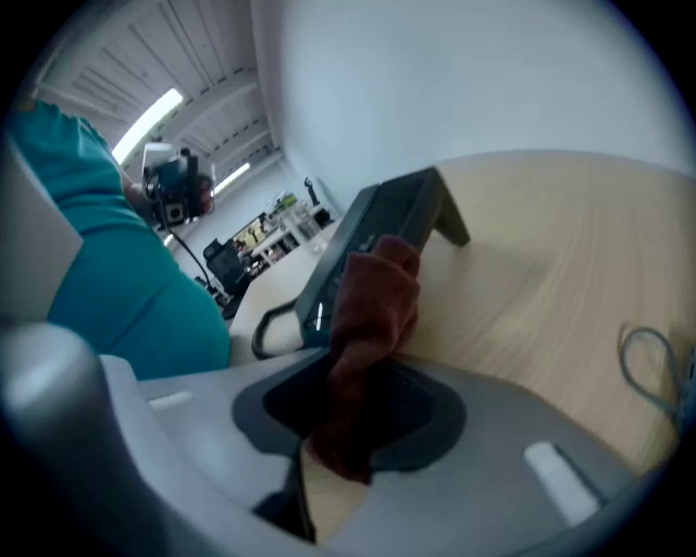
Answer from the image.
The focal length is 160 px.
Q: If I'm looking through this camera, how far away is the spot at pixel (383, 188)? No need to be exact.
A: 152mm
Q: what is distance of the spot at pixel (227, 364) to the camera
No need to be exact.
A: 233mm
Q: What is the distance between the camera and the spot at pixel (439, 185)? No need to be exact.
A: 112mm
